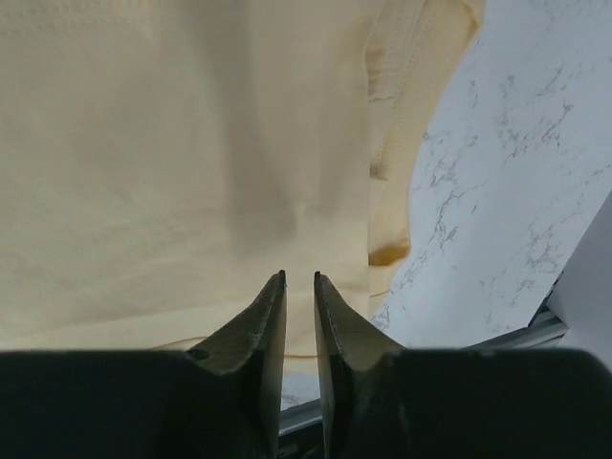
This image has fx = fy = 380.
[request] I need to know if the spot at pixel (190, 255) is closer than 0.09m to the camera.
[reply] No
[request] camera to the spot at pixel (177, 161) distance pls
Roughly is fine.
[reply] 0.14m
[request] Is the distance from the camera to the spot at pixel (380, 292) smaller than the distance from the camera to the spot at pixel (392, 168)?
[reply] No
[request] What's the distance from my viewpoint to the spot at pixel (112, 88)? Roughly is fine.
[reply] 0.12m
[request] What's the depth to the spot at pixel (259, 151)? Roughly is fine.
[reply] 0.15m
